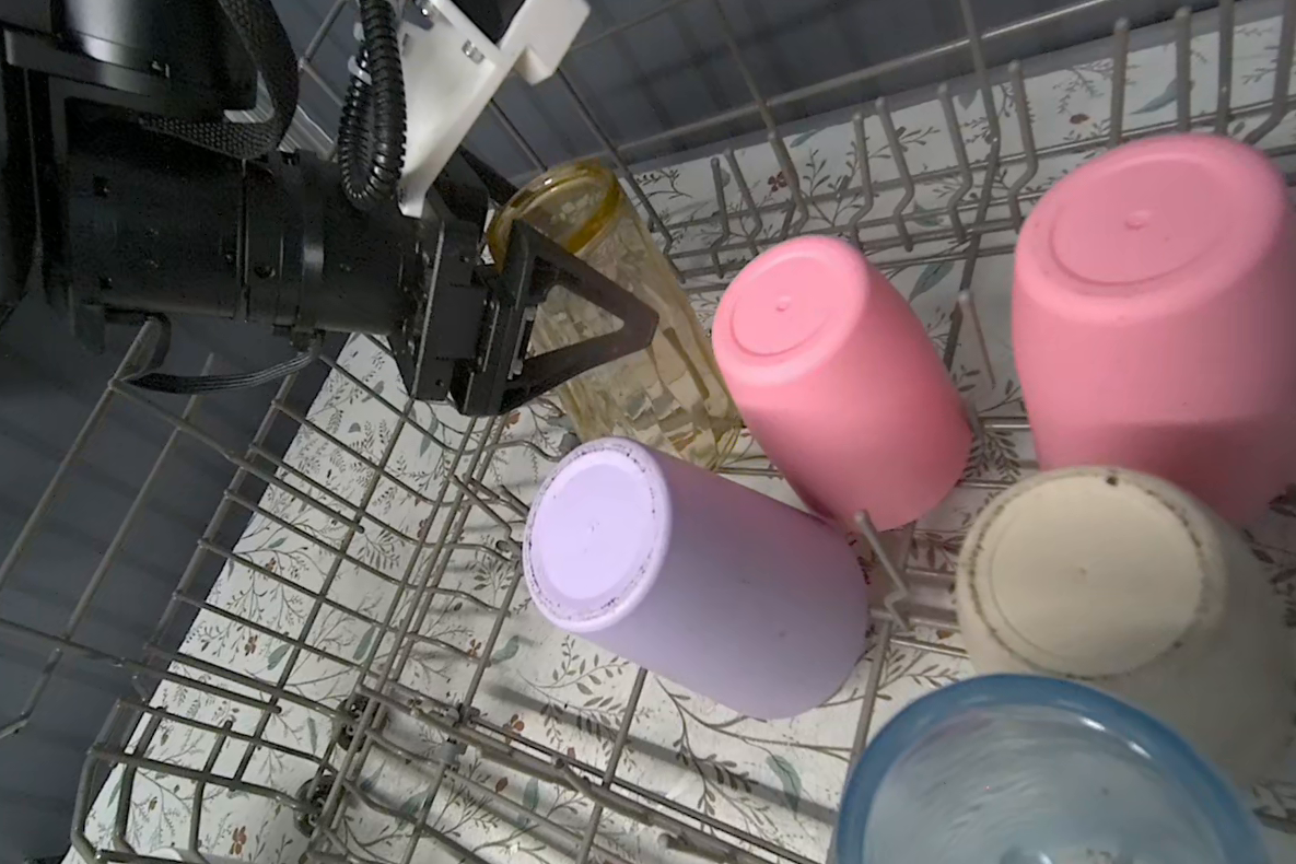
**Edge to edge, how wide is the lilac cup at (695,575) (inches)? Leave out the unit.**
2.6

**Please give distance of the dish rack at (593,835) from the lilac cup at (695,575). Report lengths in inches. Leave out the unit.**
7.4

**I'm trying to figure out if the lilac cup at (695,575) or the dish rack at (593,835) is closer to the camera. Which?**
lilac cup

